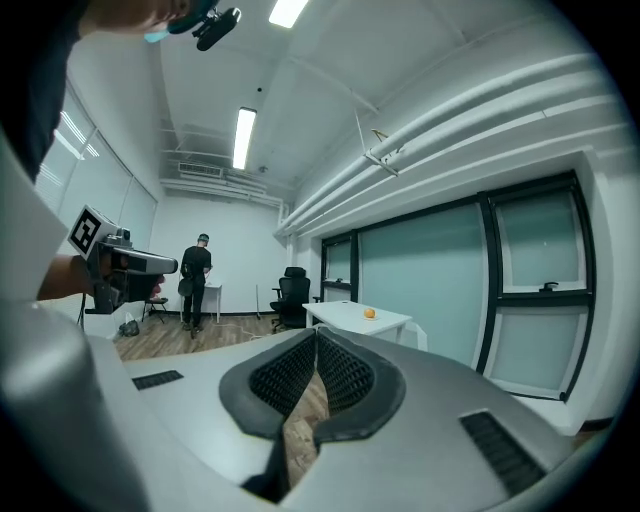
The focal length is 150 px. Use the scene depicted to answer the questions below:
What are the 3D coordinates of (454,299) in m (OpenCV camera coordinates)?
(1.276, 0.436, 1.117)

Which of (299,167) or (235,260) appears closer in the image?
(299,167)

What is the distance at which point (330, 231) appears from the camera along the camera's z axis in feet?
8.337

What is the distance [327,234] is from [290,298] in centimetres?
130.5

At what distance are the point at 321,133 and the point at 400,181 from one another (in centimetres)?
163.3

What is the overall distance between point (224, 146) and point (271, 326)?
140.59 inches

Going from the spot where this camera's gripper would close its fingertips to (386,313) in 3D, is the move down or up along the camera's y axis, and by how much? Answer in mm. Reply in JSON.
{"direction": "down", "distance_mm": 490}

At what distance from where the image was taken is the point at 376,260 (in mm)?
2014

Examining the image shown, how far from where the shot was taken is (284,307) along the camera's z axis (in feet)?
7.425

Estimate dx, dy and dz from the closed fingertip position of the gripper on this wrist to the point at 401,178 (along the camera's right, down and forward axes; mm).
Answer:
(803, -784, 1172)

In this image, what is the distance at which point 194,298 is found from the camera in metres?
2.145

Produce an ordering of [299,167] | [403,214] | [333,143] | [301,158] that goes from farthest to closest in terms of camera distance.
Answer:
[299,167] > [301,158] > [333,143] > [403,214]

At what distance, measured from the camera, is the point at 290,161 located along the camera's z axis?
276.3 cm

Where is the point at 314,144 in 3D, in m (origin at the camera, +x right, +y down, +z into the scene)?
(-0.091, -1.906, 2.304)

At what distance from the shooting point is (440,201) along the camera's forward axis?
1.195 meters

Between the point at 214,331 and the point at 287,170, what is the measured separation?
348.1cm

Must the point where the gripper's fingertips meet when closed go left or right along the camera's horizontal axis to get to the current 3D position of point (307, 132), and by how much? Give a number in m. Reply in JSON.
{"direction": "left", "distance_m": 0.190}

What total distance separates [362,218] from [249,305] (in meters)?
3.096

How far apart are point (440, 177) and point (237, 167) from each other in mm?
2834

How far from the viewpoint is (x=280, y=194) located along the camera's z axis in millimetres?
3634

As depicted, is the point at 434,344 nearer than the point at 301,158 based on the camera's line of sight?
Yes

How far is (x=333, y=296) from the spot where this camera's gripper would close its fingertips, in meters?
2.820

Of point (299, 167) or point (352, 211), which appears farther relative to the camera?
point (299, 167)

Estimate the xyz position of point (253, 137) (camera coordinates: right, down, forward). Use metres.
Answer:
(-1.130, -1.982, 2.082)

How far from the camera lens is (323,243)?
3.089 m

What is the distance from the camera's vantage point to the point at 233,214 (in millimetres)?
3259

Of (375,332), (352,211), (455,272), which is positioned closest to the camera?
(375,332)
